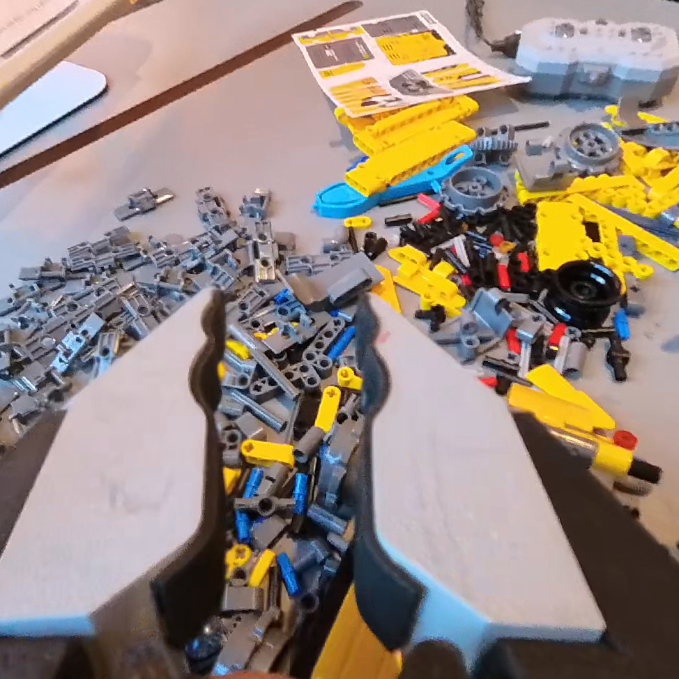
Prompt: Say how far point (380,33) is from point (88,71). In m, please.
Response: It comes to 0.256 m.

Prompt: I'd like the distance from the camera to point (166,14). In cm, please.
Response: Estimated at 54.8 cm.

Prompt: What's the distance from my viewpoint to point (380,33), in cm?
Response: Roughly 50.3 cm from the viewpoint.

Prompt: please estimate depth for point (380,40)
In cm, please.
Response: That's 49.4 cm.

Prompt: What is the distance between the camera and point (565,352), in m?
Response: Estimated at 0.272 m.

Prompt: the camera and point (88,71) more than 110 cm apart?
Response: no

